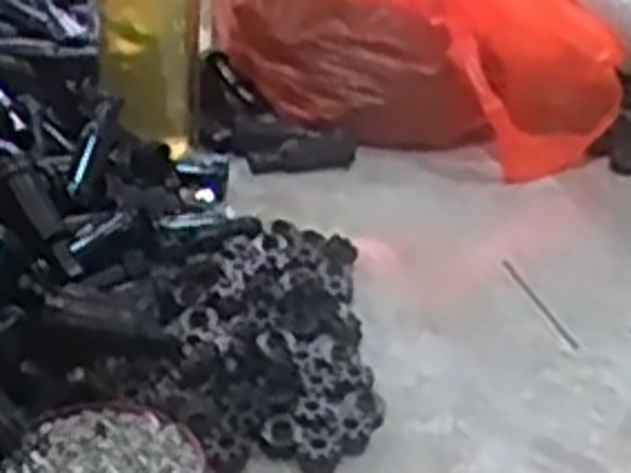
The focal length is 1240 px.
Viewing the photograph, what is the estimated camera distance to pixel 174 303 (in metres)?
0.610

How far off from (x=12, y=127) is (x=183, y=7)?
0.122m

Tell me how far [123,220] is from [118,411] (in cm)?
13.1

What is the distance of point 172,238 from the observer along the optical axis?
2.154ft

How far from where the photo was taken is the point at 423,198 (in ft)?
2.438

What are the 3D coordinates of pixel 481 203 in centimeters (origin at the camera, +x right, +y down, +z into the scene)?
(10.1, -2.0, 75.4)

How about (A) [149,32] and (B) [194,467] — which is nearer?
(B) [194,467]

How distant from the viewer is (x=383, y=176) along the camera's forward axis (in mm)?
765

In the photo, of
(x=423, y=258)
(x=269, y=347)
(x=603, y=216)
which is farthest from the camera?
(x=603, y=216)

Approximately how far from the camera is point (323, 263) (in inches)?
25.63

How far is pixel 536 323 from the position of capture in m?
0.642

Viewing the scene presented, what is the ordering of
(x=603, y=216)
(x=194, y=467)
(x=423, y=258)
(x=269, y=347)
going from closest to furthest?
(x=194, y=467)
(x=269, y=347)
(x=423, y=258)
(x=603, y=216)

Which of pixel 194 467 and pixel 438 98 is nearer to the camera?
pixel 194 467

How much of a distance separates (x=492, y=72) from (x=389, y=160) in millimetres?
88

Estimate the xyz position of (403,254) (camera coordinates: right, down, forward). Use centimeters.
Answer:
(4.8, 1.0, 67.3)

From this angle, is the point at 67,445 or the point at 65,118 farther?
the point at 65,118

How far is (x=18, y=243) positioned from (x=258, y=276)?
12.3 cm

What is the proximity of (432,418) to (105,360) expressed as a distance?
149mm

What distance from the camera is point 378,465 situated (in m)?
0.538

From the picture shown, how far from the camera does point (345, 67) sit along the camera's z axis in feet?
2.566

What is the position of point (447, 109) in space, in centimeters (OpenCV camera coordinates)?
(8.3, -8.0, 77.6)

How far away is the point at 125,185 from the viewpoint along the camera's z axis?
26.17 inches

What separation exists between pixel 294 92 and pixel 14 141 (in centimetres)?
21.3
